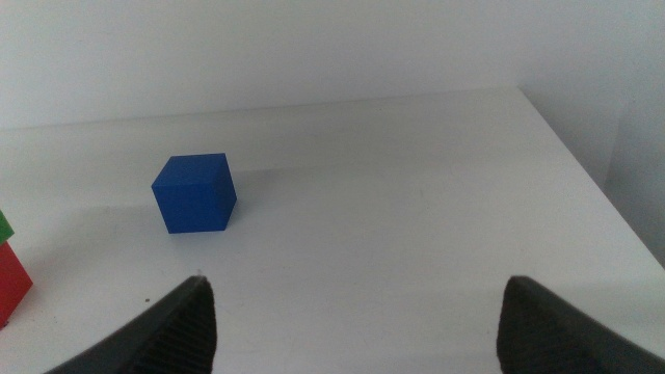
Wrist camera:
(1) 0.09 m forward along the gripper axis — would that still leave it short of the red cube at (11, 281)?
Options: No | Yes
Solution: Yes
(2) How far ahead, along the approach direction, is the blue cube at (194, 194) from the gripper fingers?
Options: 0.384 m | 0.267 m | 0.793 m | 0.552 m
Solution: 0.267 m
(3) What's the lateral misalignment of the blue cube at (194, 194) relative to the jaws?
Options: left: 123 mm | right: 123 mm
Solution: left: 123 mm
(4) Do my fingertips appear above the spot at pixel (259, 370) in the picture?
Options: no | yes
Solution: yes
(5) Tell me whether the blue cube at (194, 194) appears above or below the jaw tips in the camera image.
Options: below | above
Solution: above
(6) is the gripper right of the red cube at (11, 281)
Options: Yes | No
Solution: Yes
